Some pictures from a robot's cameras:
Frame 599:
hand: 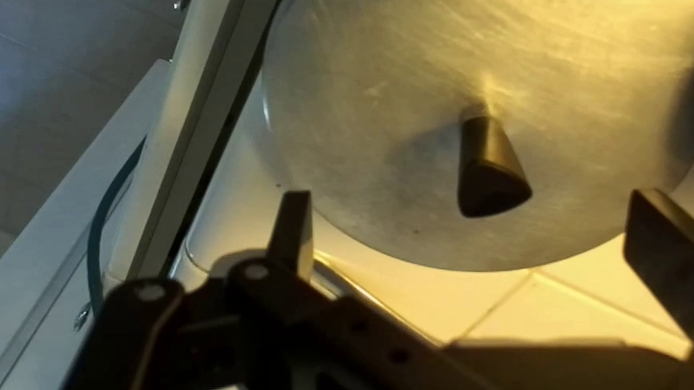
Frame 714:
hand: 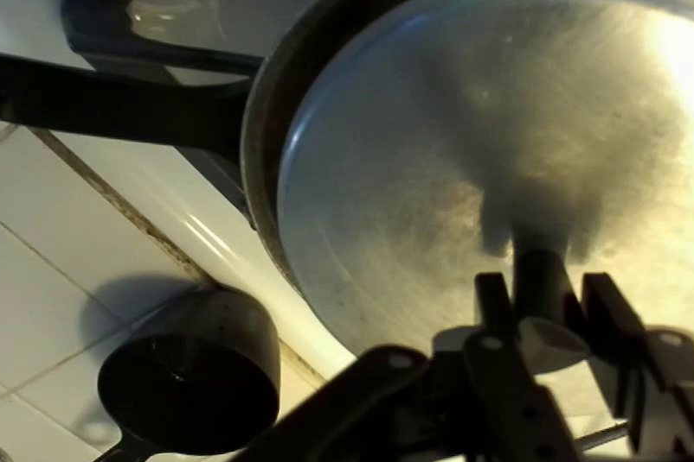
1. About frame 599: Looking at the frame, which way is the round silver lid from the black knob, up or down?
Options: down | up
up
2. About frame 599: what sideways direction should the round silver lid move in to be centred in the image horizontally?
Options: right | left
left
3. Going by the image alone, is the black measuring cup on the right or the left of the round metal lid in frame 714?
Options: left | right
left
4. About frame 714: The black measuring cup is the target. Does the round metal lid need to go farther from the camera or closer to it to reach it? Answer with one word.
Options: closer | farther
farther
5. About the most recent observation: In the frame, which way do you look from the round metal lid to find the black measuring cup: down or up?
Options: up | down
down
